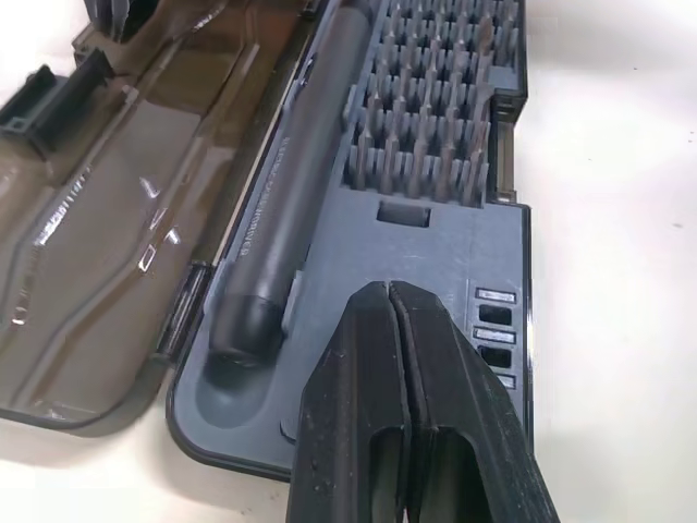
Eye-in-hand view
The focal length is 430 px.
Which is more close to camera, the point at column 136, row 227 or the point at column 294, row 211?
the point at column 294, row 211
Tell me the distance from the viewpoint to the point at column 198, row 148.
15.1 centimetres
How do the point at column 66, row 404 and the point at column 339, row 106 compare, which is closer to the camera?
the point at column 66, row 404
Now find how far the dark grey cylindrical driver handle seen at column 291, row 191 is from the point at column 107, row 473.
8.2 centimetres
